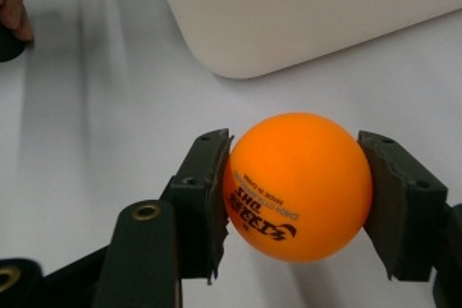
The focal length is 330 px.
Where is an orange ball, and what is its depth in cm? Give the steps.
Location: (298, 186)
Edge pixels: (297, 113), (297, 261)
Size in the image = 261 - 113 = 148 px
Real size: about 3.7 cm
Depth = focal length * real size / size in the image = 330 * 3.7 / 148 = 8.2 cm
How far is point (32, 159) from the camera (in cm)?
18.4
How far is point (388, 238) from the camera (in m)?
0.077
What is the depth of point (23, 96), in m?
0.211
